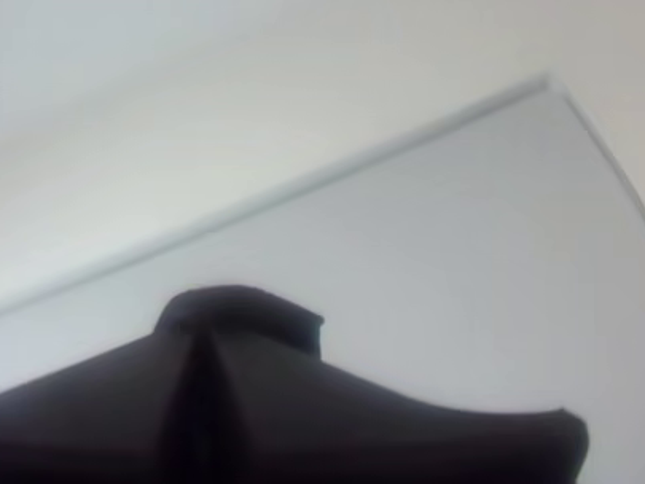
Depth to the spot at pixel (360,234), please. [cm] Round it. The estimated depth of the spot at pixel (360,234) from the camera is 85 cm.
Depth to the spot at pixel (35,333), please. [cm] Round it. The estimated depth of the spot at pixel (35,333) from the camera is 86 cm.
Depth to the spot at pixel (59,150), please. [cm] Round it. The estimated depth of the spot at pixel (59,150) from the camera is 97 cm.
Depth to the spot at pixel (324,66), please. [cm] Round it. The estimated depth of the spot at pixel (324,66) from the camera is 96 cm.
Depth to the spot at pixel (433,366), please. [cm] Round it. The estimated depth of the spot at pixel (433,366) from the camera is 77 cm.
